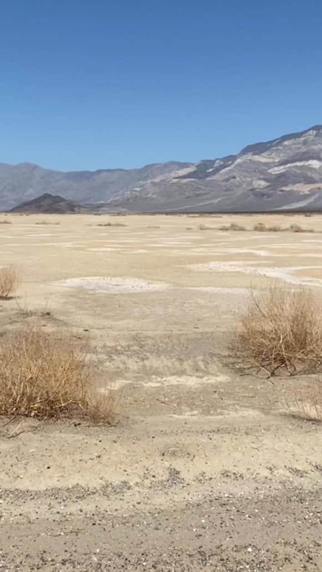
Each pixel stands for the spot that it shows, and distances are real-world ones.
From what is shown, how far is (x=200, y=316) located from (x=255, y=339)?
3121 mm

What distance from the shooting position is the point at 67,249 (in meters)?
29.3

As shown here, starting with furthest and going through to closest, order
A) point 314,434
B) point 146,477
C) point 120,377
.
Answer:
point 120,377, point 314,434, point 146,477

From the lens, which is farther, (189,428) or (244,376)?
(244,376)

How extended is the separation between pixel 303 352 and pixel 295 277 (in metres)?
10.0

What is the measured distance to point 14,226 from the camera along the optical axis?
62.7 metres

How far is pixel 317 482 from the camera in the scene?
4.86 metres

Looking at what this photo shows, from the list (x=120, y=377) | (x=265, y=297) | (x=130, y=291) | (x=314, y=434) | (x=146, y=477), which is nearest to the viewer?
(x=146, y=477)

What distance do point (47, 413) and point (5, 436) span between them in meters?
0.57

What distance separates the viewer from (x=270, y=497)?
4.58m

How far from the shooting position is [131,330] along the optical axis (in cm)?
1016

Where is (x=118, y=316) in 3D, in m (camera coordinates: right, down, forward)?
(-0.89, 0.63, 11.51)

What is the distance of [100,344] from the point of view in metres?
9.09

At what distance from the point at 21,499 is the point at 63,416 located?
4.91 feet

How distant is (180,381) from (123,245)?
86.7 ft

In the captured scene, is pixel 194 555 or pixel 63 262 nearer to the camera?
pixel 194 555

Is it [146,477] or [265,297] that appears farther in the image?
[265,297]

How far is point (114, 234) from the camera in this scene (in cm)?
4676

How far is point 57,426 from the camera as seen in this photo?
577 cm

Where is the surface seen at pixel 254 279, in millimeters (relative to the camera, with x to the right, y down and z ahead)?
(2926, -190, 17110)

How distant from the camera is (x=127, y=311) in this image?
472 inches

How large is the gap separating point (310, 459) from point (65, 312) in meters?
7.49

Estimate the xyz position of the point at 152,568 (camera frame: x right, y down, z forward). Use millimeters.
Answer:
(-51, 1829, 3647)
